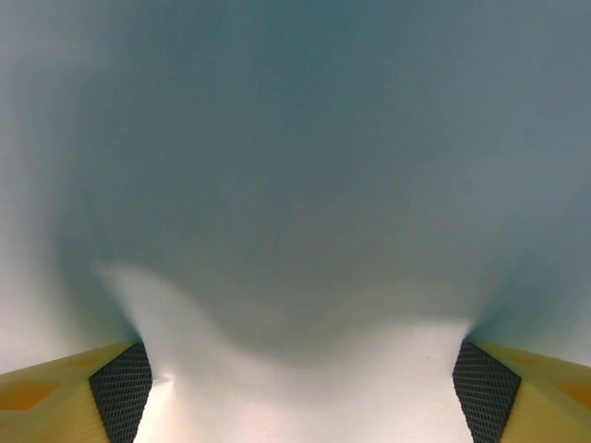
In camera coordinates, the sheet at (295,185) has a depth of 7.0 centimetres.
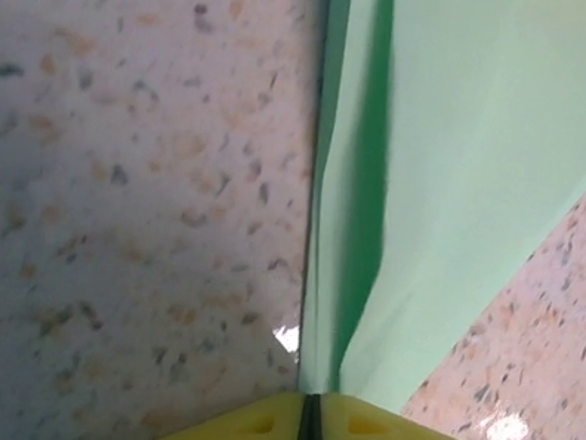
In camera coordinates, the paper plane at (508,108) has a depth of 10.6 centimetres.
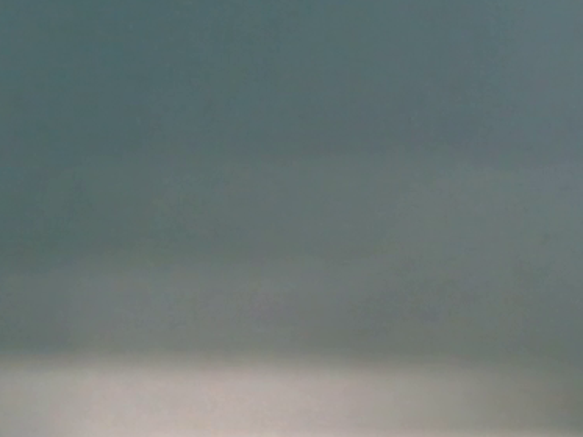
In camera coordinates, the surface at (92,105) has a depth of 6.7 centimetres.
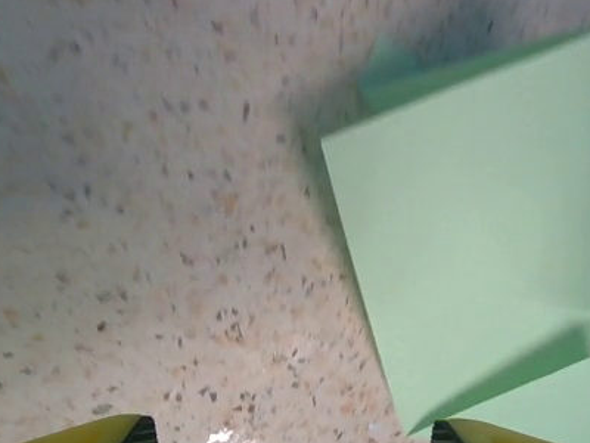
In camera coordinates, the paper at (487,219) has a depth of 17.7 centimetres.
